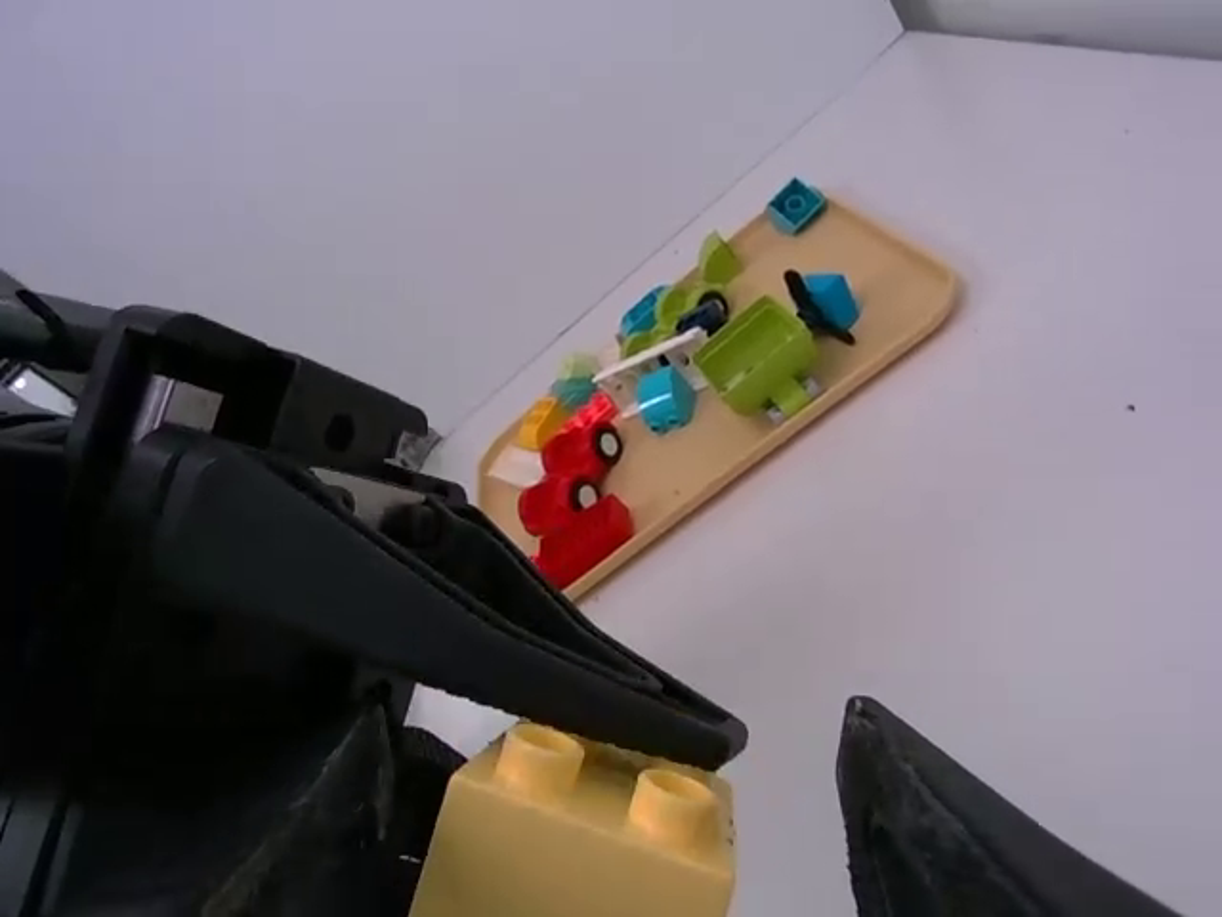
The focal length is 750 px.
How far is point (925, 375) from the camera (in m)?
0.40
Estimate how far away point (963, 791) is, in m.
0.07
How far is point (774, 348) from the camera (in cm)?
43.3
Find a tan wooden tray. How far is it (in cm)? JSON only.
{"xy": [896, 285], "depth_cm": 46.3}
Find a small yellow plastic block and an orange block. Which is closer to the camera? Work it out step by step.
Small yellow plastic block: at (575, 849), depth: about 8.0 cm
Orange block: at (539, 423), depth: about 64.1 cm
Comparison: 8.0 < 64.1
Answer: small yellow plastic block
